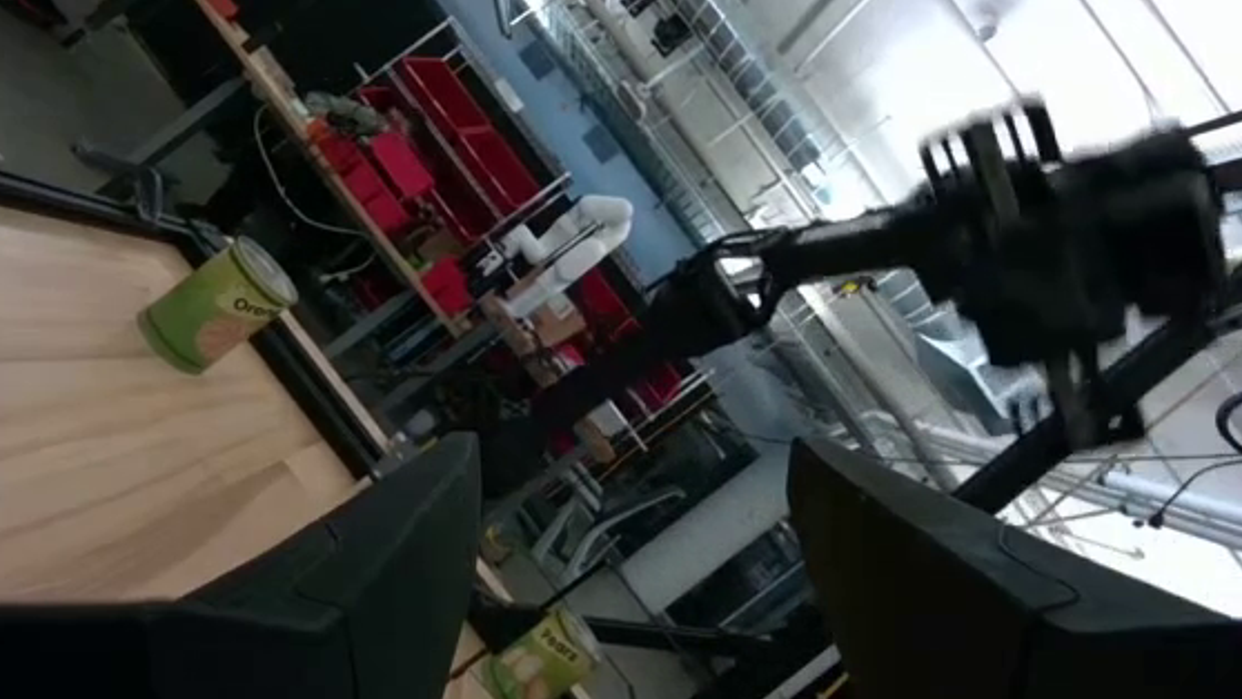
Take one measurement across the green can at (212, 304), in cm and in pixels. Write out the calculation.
Real size ≈ 6.5 cm
Opposite edges: (190, 274), (241, 341)
Size in the image = √((241 - 190)² + (341 - 274)²) = 84 px
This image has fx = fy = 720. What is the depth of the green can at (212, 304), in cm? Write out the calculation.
Depth = focal length · real size / size in the image = 720 · 6.5 / 84 = 55.7 cm
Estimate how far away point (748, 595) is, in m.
4.33
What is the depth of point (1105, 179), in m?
0.39
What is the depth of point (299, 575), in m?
0.06
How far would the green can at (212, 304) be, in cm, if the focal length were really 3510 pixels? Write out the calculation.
Depth = focal length · real size / size in the image = 3510 · 6.5 / 84 = 271.6 cm
